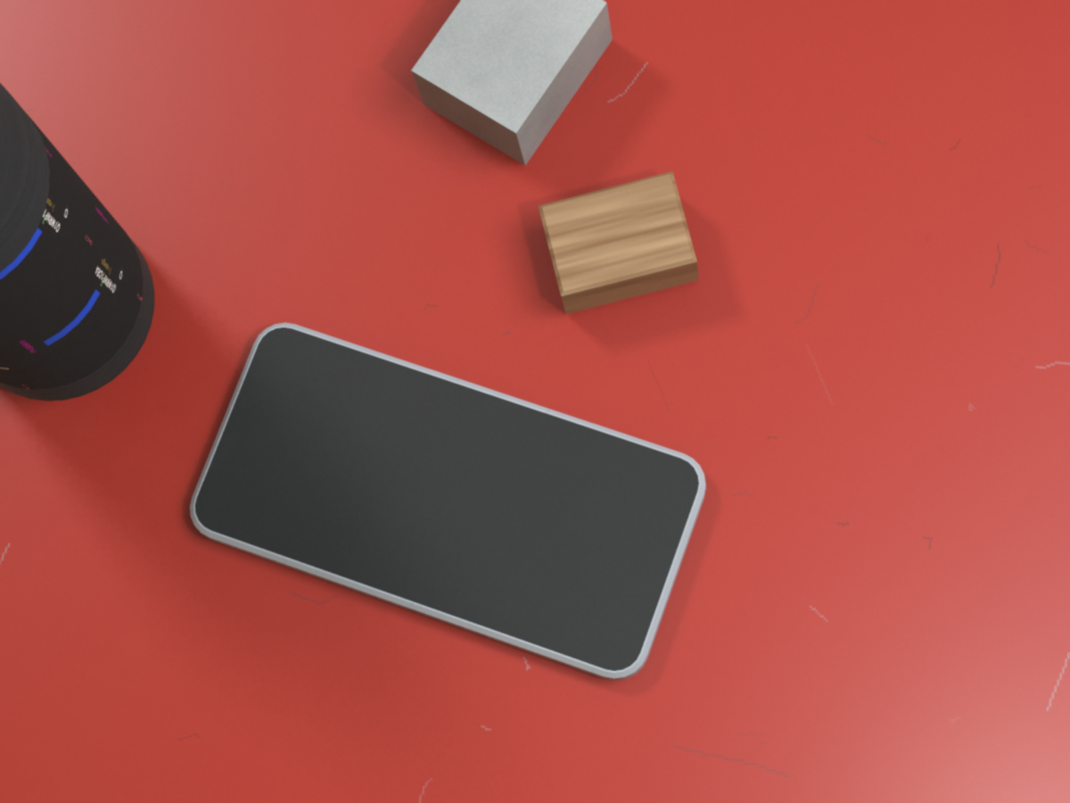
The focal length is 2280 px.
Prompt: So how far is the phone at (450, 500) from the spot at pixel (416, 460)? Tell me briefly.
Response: Roughly 0.017 metres.

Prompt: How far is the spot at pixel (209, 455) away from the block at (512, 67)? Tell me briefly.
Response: Close to 0.154 metres.

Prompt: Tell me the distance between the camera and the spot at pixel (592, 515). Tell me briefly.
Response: It's 0.698 metres away.

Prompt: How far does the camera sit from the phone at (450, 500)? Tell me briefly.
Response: Depth: 0.704 metres.

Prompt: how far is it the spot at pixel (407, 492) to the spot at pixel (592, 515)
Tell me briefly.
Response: Close to 0.058 metres.

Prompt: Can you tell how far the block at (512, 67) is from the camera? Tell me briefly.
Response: Roughly 0.716 metres from the viewpoint.

